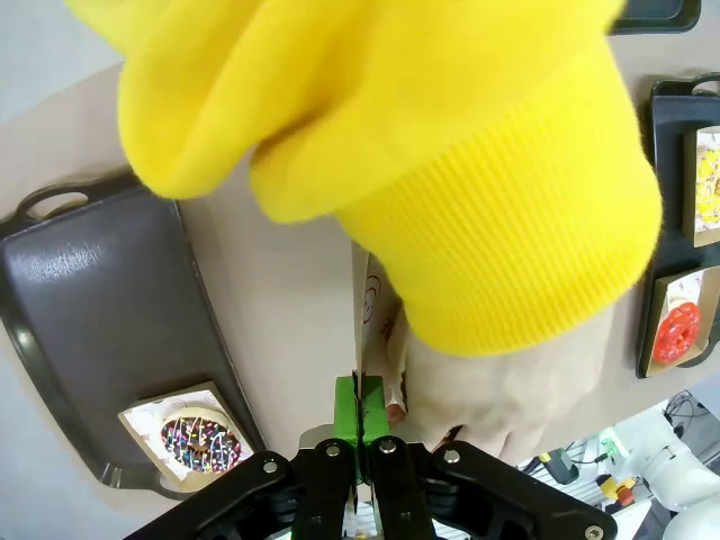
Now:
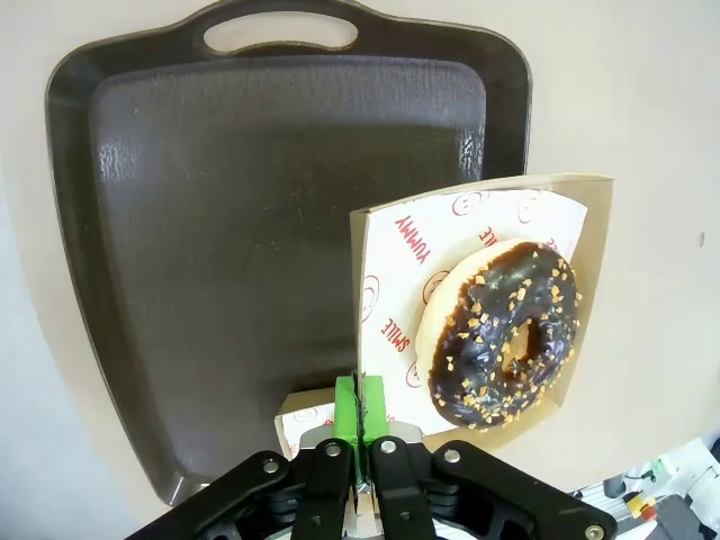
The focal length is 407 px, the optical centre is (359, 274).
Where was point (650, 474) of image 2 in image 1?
[607, 456]
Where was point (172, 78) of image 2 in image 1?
[26, 236]
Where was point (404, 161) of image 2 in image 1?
[136, 256]
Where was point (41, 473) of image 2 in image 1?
[38, 475]
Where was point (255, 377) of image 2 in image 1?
[116, 394]
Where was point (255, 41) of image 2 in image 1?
[51, 209]
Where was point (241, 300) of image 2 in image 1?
[92, 349]
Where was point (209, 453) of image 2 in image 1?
[116, 447]
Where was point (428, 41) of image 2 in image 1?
[117, 184]
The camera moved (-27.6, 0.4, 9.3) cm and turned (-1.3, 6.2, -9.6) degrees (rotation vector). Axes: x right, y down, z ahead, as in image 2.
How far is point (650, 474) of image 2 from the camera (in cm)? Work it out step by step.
Same point in image 1: (607, 456)
Lens distortion: too large to triangulate
Depth ≈ 67.7 cm
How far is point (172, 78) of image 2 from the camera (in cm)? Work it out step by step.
Same point in image 1: (26, 236)
Lens distortion: too large to triangulate
Depth ≈ 20.3 cm
